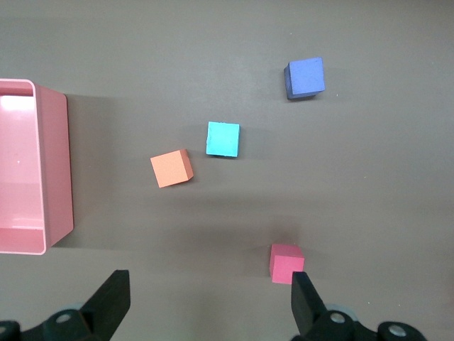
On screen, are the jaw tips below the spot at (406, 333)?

No.

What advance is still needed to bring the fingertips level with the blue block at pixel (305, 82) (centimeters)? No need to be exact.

I'd say 34 cm.

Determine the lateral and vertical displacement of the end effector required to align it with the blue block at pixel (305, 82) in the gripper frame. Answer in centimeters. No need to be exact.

To center the blue block at pixel (305, 82) on the tool axis, the gripper moves 15 cm right and 20 cm up.

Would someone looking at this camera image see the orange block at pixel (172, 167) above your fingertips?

Yes.

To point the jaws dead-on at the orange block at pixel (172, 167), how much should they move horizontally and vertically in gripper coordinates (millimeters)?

The sideways and vertical offset from the gripper's axis to the orange block at pixel (172, 167) is 98 mm left and 43 mm up.

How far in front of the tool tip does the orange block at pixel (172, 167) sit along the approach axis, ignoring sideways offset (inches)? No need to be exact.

14 in ahead.

